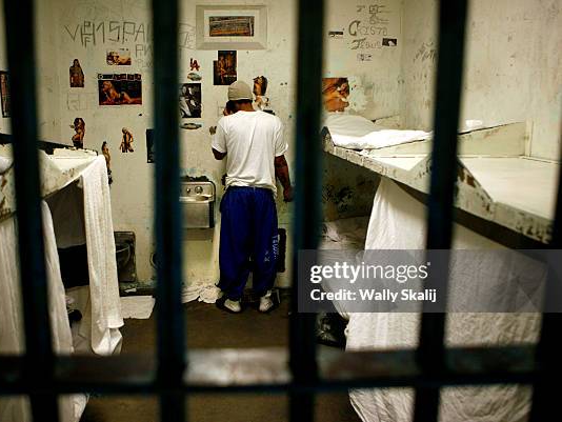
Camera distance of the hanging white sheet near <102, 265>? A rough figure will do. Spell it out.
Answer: Three hundred seventy-five centimetres.
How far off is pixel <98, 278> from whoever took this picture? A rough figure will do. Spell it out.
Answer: Three hundred sixty-nine centimetres.
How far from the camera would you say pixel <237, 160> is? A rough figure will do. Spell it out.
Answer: Five hundred thirty-one centimetres.
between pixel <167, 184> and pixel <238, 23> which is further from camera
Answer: Pixel <238, 23>.
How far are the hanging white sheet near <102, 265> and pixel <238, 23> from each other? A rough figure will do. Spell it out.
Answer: Two hundred sixty-eight centimetres.
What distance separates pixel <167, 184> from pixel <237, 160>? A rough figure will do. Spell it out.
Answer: Three hundred fifty-nine centimetres.
